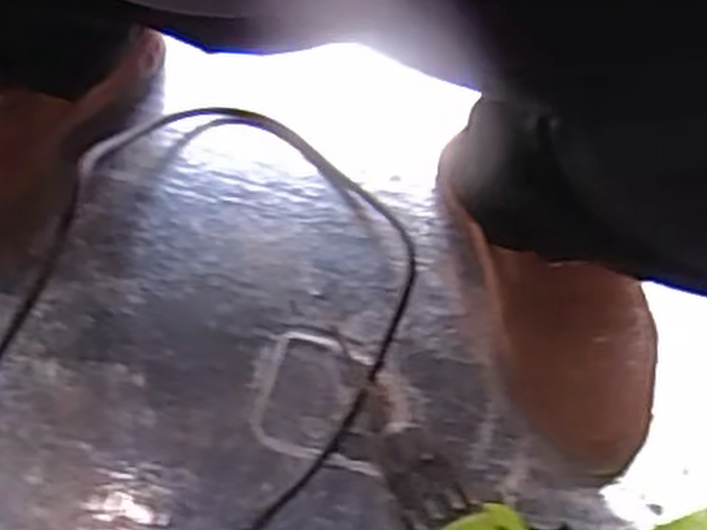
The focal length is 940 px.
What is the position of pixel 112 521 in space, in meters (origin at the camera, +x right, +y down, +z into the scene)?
(-0.135, 0.144, 0.528)

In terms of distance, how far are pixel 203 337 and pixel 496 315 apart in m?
0.185

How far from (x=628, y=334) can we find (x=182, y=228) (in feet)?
0.987

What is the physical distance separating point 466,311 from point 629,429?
0.445 ft

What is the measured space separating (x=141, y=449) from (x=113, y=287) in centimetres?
11.8

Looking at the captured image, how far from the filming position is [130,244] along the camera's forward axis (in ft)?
2.093

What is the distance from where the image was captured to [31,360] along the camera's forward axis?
57.7 centimetres

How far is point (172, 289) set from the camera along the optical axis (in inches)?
24.32

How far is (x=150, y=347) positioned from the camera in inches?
23.39

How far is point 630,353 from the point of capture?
0.562 metres

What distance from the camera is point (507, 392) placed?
1.878 ft

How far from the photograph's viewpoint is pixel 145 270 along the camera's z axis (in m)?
0.628

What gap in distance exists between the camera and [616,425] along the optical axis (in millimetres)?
550

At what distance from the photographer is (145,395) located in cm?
57.5

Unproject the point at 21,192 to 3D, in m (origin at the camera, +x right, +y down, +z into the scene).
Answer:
(-0.214, -0.046, 0.616)

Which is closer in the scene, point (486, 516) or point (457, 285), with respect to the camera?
point (486, 516)

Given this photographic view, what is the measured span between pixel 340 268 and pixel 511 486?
180 millimetres

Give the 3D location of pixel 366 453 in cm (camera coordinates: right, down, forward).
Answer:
(0.8, 11.3, 55.9)

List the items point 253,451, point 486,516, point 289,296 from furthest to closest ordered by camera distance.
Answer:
point 289,296 > point 253,451 > point 486,516

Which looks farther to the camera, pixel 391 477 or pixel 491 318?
pixel 491 318

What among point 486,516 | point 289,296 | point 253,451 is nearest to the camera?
point 486,516

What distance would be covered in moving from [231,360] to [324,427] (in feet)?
0.244

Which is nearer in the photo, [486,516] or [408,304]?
[486,516]
